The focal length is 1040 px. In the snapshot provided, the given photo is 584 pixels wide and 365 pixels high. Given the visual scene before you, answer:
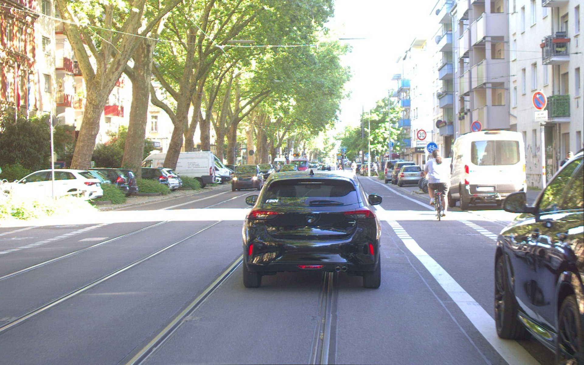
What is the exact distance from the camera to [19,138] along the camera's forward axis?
2409 inches

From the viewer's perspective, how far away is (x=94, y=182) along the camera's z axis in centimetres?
3871

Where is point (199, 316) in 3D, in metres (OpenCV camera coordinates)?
(-0.95, 1.44, 10.96)

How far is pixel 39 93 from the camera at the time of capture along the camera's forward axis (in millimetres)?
64407

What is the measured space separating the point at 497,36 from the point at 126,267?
50.6m

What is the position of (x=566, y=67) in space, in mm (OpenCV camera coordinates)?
(13020, -5203, 49042)

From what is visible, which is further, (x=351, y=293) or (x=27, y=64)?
(x=27, y=64)

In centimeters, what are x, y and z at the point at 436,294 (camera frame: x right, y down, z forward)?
(175, 137, 1247)

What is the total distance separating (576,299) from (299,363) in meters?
2.39

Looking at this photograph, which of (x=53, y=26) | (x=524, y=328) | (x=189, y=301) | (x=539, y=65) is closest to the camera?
(x=524, y=328)

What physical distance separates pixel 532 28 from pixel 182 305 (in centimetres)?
4958

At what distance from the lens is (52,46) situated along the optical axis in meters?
76.6

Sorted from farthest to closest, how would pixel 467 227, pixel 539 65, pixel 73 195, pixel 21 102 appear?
pixel 21 102 > pixel 539 65 > pixel 73 195 > pixel 467 227

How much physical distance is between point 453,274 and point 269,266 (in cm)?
385

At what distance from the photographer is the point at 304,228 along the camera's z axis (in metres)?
12.0

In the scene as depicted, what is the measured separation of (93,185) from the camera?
3889cm

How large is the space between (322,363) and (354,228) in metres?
3.96

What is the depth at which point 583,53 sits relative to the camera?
152 ft

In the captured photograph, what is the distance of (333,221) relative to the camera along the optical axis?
11957mm

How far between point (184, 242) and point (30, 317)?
951 cm

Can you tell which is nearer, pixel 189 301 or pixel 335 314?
pixel 335 314

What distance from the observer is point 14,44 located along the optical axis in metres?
67.3

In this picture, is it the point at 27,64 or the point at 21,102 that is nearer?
the point at 27,64
